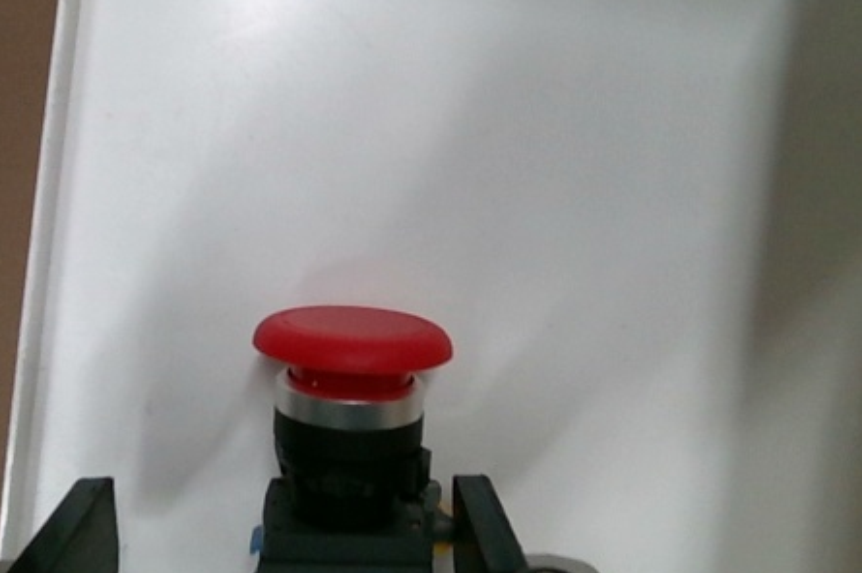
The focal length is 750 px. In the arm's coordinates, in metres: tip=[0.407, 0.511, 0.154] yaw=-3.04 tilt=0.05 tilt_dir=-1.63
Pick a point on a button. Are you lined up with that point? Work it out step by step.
Button: pixel (349, 498)
Where the gripper would land: (282, 504)
Error right in the picture: about 0.013 m
Error up in the picture: about 0.013 m
Picture right, in the arm's axes = (cos(yaw), sin(yaw)) = (cos(-3.04), sin(-3.04)) = (-0.995, -0.101)
Picture up, in the arm's axes = (-sin(yaw), cos(yaw)) = (0.101, -0.995)
Move = error right * picture right + error up * picture up = 0.013 * (-0.995, -0.101) + 0.013 * (0.101, -0.995) = (-0.012, -0.014) m
Goal = tip + move = (0.407, 0.511) + (-0.012, -0.014) = (0.395, 0.497) m
Length of the move = sqrt((-0.012)^2 + (-0.014)^2) = 0.018 m
Lined up (within 0.02 m)? 0.018 < 0.02, so yes
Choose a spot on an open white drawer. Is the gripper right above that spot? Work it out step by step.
Open white drawer: pixel (522, 115)
Where the gripper would land: (282, 504)
Error right in the picture: about 0.053 m
Error up in the picture: about 0.085 m
Picture right, in the arm's axes = (cos(yaw), sin(yaw)) = (cos(-3.04), sin(-3.04)) = (-0.995, -0.101)
Picture up, in the arm's axes = (-sin(yaw), cos(yaw)) = (0.101, -0.995)
Move = error right * picture right + error up * picture up = 0.053 * (-0.995, -0.101) + 0.085 * (0.101, -0.995) = (-0.044, -0.090) m
Goal = tip + move = (0.407, 0.511) + (-0.044, -0.090) = (0.363, 0.421) m
Length of the move = sqrt((-0.044)^2 + (-0.090)^2) = 0.100 m
Lined up (within 0.02 m)? 0.100 >= 0.02, so no
